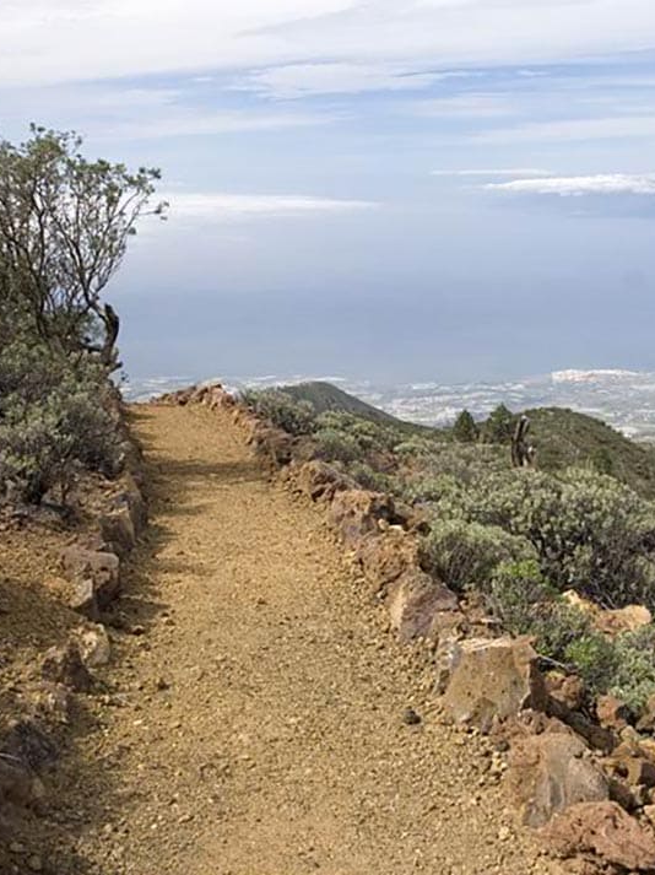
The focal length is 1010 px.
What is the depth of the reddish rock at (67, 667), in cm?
553.9
